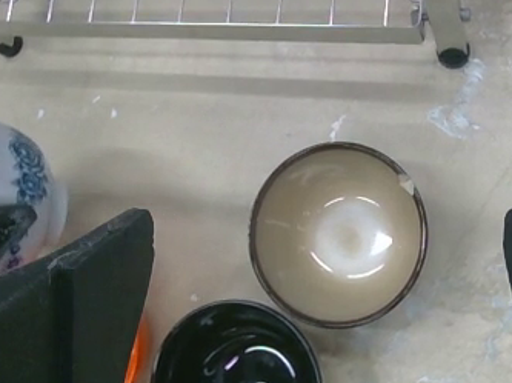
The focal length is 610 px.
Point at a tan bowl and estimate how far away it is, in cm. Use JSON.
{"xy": [339, 233], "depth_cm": 41.7}
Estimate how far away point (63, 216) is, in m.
0.406
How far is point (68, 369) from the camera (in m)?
0.104
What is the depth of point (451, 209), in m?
0.412
